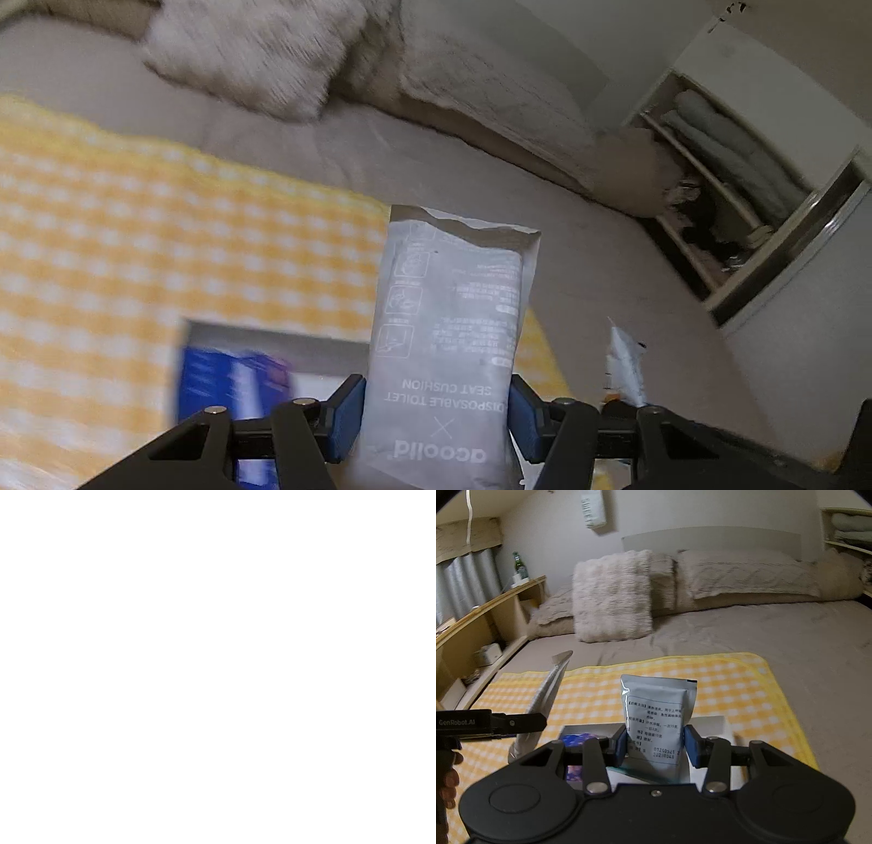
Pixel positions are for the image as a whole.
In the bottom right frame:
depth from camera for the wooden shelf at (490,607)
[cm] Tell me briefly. Depth: 65.0 centimeters.
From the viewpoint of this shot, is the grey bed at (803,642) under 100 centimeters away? yes
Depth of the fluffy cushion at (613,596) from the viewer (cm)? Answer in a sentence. The depth is 70.3 centimeters.
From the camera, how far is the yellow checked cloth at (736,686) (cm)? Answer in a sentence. It's 44.9 centimeters away.
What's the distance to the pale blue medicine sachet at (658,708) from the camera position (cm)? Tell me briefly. Roughly 12.7 centimeters from the viewpoint.
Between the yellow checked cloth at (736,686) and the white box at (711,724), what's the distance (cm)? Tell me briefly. Around 15.3 centimeters, point to point.
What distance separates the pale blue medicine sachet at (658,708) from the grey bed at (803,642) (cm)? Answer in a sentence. I'd say 63.7 centimeters.
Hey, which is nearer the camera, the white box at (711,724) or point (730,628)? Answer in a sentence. I'd say the white box at (711,724).
